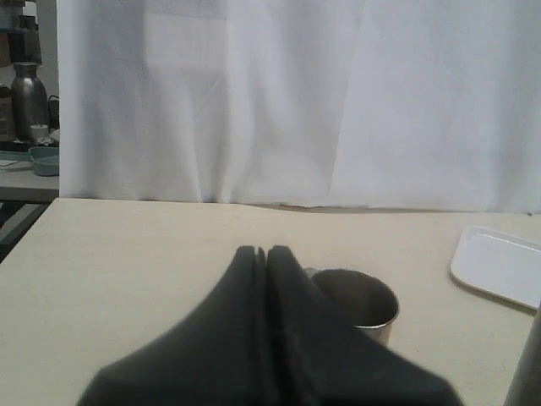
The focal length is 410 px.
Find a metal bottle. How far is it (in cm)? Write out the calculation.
Position in the image: (29, 95)
Opposite edges: (26, 63), (31, 124)
Apparent span = sqrt((31 - 26)^2 + (124 - 63)^2) = 61 px
Real span: about 15.3 cm
Distance = focal length * real span / apparent span = 410 * 15.3 / 61 = 102.8 cm
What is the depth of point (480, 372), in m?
0.408
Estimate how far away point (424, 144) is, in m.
0.708
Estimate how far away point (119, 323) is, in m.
0.432
